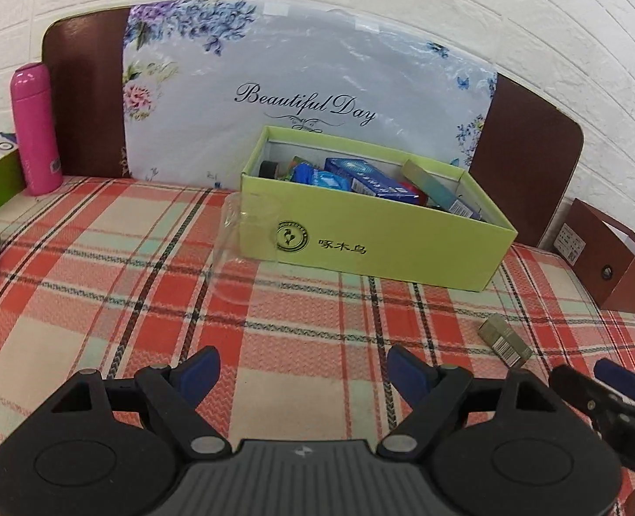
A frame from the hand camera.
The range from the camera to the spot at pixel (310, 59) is 0.332 m.
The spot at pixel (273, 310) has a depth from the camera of 0.268 m.
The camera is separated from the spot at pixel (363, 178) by 0.336 m.
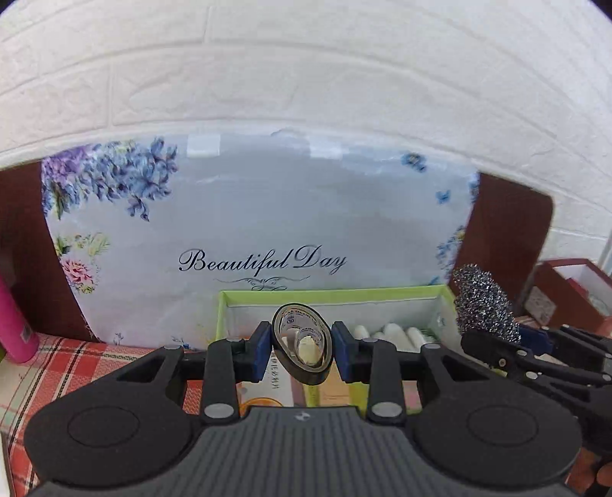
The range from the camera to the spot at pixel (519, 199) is 0.297 m.
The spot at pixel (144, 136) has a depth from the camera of 0.215 m.
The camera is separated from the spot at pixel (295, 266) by 0.293 m.
